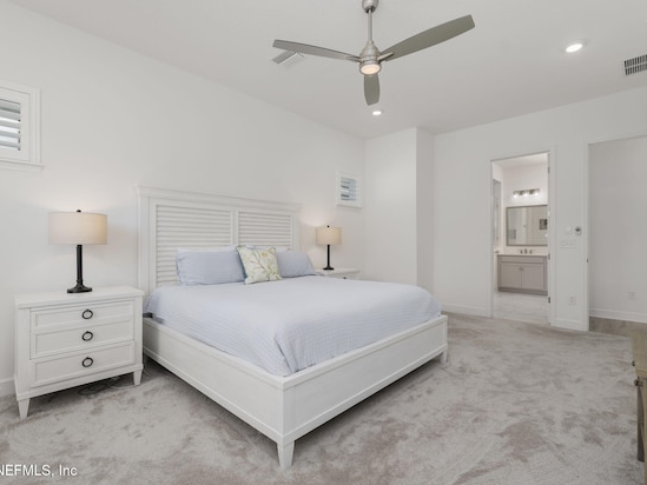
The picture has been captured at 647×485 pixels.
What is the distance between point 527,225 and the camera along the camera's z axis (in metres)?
7.34

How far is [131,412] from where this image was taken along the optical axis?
6.93 feet

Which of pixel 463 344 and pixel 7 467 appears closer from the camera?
pixel 7 467

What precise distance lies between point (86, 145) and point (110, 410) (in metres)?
2.05

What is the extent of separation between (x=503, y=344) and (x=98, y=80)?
4.55m

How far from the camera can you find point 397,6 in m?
2.40

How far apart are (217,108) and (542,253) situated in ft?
22.9

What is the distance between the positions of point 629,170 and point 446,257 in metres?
2.62

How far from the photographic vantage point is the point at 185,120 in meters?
3.37

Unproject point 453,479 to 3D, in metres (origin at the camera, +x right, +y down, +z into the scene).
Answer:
(0.59, 1.08, 1.53)

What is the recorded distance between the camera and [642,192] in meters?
4.38

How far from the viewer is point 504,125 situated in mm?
4649

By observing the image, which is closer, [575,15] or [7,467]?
[7,467]

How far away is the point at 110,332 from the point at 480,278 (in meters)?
4.51

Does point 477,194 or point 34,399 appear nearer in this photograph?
point 34,399

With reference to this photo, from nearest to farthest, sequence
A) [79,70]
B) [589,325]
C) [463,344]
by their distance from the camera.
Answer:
1. [79,70]
2. [463,344]
3. [589,325]

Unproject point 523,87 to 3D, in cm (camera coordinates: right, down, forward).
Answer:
(220, -171, 368)

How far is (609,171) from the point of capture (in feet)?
15.3

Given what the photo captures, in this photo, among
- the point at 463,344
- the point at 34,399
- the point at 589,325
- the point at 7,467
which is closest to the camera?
the point at 7,467

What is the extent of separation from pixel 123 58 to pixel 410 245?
3.99 metres

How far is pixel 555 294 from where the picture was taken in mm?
4224

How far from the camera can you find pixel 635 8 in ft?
7.95

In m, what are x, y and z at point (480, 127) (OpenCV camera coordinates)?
(2.28, -1.67, 4.87)
